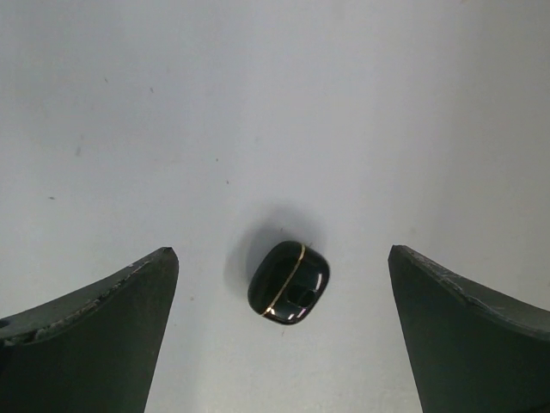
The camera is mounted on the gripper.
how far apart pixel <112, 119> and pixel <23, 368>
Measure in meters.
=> 0.172 meters
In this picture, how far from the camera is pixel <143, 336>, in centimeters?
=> 11.8 centimeters
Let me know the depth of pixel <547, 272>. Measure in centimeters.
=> 30.0 centimeters
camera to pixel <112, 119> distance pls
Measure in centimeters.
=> 21.2 centimeters
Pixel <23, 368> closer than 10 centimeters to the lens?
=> yes
